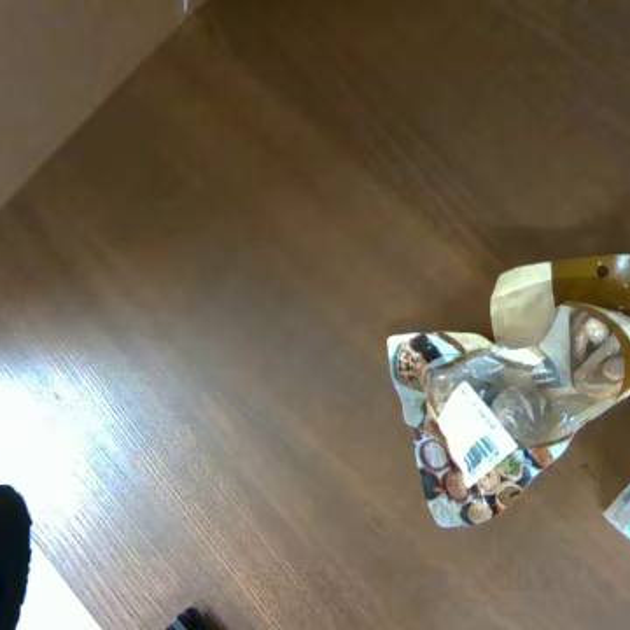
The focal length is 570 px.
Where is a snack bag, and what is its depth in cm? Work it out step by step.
Position in the image: (602, 315)
Endpoints: (513, 270), (595, 415)
Size in pixels = sqrt((595 - 513)**2 + (415 - 270)**2) = 167 px
Physical size ~ 10.5 cm
Depth = focal length * physical size / size in pixels = 570 * 10.5 / 167 = 35.8 cm
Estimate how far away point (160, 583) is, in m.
0.406
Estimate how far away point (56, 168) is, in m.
0.485
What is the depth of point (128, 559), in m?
0.413
